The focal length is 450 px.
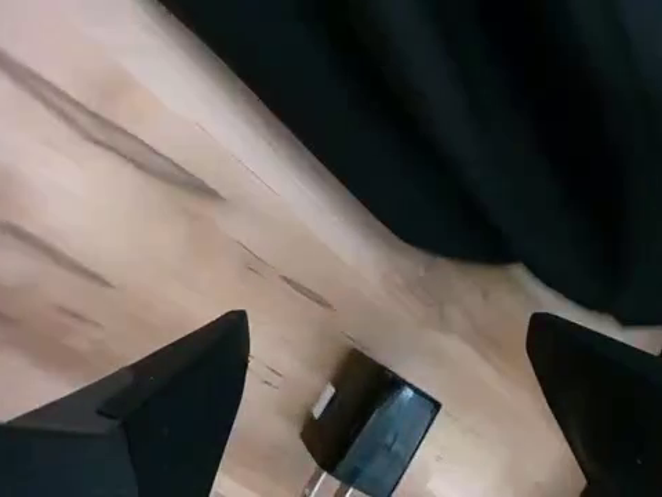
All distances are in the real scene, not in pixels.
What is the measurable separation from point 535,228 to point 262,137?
97mm

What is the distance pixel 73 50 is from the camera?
5.45 inches

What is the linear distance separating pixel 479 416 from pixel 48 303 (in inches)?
6.64

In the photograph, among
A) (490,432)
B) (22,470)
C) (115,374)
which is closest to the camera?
(22,470)

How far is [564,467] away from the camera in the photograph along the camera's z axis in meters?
0.21

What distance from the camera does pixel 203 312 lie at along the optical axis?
154mm

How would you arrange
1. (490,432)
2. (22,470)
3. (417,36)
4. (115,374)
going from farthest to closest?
1. (490,432)
2. (417,36)
3. (115,374)
4. (22,470)

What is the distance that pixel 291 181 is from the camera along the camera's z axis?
16.1 cm

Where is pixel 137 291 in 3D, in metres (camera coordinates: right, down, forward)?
(-0.062, 0.014, 0.147)

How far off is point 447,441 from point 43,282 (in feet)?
0.53

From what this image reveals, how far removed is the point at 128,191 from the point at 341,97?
0.07 metres

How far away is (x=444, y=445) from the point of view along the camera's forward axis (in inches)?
7.35

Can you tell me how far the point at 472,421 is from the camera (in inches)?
7.50

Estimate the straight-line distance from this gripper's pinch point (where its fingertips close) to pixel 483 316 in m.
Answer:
0.10

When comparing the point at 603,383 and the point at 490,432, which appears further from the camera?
the point at 490,432

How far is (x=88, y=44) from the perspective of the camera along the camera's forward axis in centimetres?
14.0

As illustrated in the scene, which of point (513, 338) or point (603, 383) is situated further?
point (513, 338)

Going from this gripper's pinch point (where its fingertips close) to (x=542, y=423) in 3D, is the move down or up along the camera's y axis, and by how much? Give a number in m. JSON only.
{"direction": "down", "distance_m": 0.062}

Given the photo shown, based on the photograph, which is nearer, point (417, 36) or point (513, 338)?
point (417, 36)

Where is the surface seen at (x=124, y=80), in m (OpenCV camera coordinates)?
(-0.065, -0.053, 0.143)

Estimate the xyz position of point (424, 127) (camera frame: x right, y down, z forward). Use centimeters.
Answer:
(2.8, -3.6, 13.4)

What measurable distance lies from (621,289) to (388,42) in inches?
4.37

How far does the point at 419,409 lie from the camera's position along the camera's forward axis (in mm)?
152

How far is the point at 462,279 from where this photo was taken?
0.610ft

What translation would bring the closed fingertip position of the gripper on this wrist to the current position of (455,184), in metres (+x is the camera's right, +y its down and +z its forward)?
(0.026, -0.040, 0.037)

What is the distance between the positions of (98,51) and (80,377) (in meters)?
0.10

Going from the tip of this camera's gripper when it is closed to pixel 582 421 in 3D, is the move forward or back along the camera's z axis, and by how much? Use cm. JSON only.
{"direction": "back", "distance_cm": 2.4}
